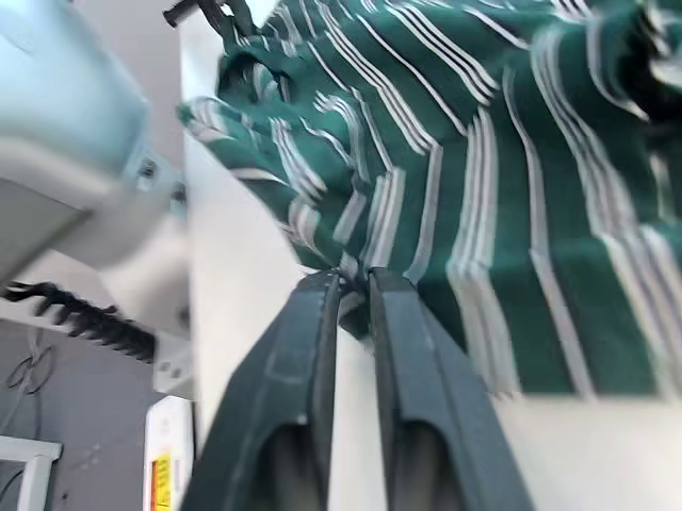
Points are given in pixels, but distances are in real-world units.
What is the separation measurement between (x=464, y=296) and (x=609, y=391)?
4.6 centimetres

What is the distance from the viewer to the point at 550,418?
0.300 feet

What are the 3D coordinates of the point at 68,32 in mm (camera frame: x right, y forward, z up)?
(-145, 165, 123)

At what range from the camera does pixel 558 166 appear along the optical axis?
109 mm

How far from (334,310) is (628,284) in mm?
82

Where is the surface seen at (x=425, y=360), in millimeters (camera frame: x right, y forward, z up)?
(15, 61, -17)

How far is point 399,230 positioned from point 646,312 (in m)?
0.076

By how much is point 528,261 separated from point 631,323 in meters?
0.031

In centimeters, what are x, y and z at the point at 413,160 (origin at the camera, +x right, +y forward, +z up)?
(2.8, 13.4, 4.5)

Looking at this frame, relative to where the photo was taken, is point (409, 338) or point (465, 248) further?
point (465, 248)

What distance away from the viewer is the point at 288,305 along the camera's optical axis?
0.073 metres

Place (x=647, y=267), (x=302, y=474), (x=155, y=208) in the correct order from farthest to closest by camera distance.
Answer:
(x=155, y=208) → (x=647, y=267) → (x=302, y=474)

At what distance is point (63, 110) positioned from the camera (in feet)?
0.513

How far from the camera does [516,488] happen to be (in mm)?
46

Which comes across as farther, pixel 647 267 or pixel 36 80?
pixel 36 80

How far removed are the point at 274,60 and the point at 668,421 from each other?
0.265m

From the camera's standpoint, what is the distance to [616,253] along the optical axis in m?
0.092

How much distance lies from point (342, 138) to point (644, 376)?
0.447 feet

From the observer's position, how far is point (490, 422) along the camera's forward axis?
0.181 ft

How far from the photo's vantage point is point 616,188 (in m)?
0.099

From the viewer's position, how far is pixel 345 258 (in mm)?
106

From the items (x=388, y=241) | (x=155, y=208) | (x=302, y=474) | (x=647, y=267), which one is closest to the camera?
(x=302, y=474)

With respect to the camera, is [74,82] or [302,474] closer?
[302,474]
